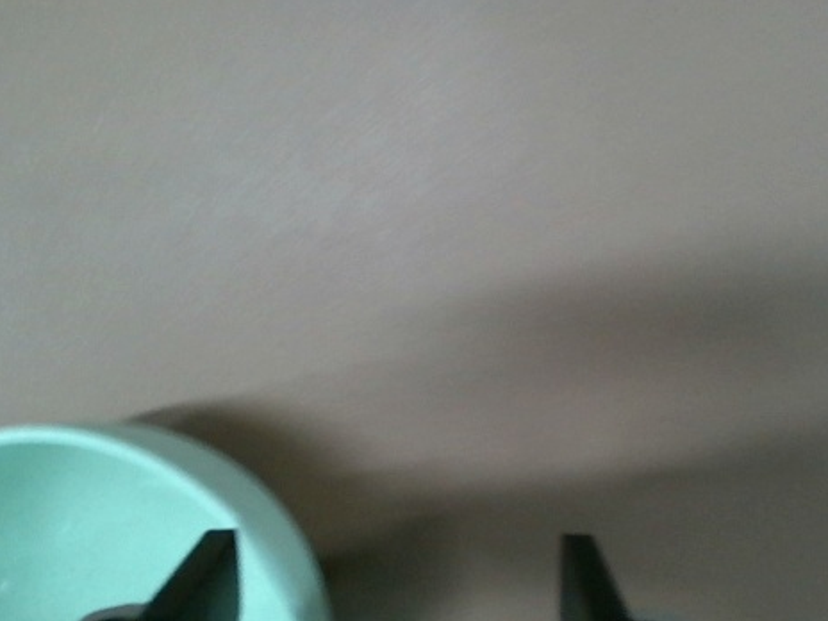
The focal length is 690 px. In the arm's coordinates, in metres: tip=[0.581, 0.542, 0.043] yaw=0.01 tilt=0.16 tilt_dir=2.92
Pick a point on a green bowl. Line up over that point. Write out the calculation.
Green bowl: pixel (20, 530)
Spot straight below the gripper: (435, 497)
Offset right in the picture ≈ -0.124 m
Offset up in the picture ≈ -0.009 m
Picture right, in the arm's axes = (cos(yaw), sin(yaw)) = (cos(0.01), sin(0.01)) = (1.000, 0.010)
Picture up, in the arm's axes = (-sin(yaw), cos(yaw)) = (-0.010, 1.000)
Move = offset right × picture right + offset up × picture up = -0.124 × (1.000, 0.010) + (-0.009) × (-0.010, 1.000) = (-0.124, -0.010) m
Target = tip + move = (0.581, 0.542) + (-0.124, -0.010) = (0.457, 0.532) m
Length of the move = √((-0.124)² + (-0.010)²) = 0.124 m
Already lined up (within 0.02 m)? 0.124 ≥ 0.02, so no
